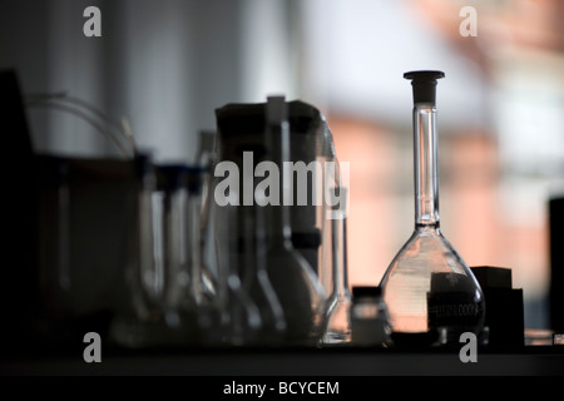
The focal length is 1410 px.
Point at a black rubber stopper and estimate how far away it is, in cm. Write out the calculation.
Position in the image: (424, 85)
Edges: (423, 72), (426, 102)
Size in the image = sqrt((426 - 423)**2 + (102 - 72)**2) = 30 px
Actual size ~ 3.2 cm
Depth = focal length * actual size / size in the image = 1410 * 3.2 / 30 = 150.4 cm
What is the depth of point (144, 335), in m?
1.239
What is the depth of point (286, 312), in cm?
129.2
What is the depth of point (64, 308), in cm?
125.4
